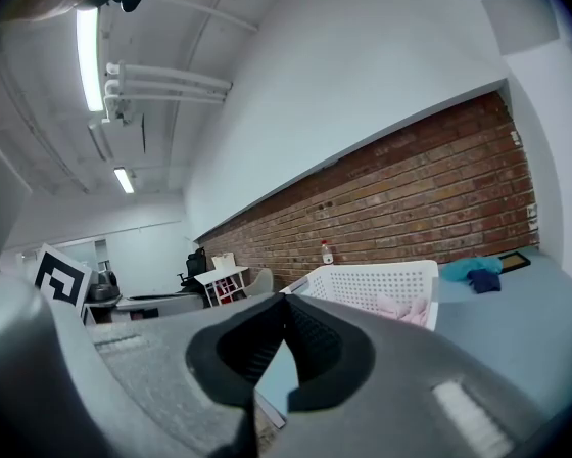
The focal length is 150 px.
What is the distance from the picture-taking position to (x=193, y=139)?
7.743 feet

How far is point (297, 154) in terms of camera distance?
0.887m

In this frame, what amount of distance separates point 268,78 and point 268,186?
89.0 cm

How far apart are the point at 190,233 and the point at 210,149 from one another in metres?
2.946

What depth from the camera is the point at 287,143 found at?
923 mm

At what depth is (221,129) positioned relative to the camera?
1.589 m

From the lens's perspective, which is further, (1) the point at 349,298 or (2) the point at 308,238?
(2) the point at 308,238

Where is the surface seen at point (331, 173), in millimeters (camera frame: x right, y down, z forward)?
(283, -341, 900)

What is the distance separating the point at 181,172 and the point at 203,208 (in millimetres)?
1715

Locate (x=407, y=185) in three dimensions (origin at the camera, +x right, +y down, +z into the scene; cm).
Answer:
(58.4, -19.9, 62.1)

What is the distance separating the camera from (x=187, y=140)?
7.597 ft

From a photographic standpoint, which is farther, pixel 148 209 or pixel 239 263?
pixel 148 209

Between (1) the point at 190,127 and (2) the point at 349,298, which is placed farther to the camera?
(1) the point at 190,127

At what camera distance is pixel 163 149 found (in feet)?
7.839

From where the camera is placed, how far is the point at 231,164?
1.527 meters

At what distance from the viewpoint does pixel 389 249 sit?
0.746 meters

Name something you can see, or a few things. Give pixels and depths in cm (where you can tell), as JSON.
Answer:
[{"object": "pink laundry", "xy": [408, 310]}, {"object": "basket", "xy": [375, 285], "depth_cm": 40.4}, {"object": "teal cloth", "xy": [471, 266]}]

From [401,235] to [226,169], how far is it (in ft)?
5.755
